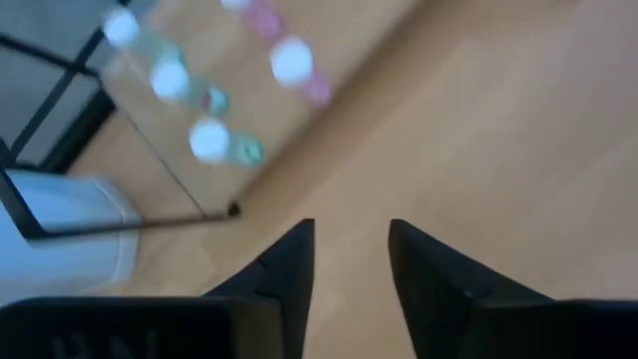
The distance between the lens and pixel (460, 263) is 7.3 cm.
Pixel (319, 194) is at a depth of 30.3 cm.
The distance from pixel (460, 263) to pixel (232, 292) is 5.0 cm.
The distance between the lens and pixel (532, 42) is 26.0 cm.
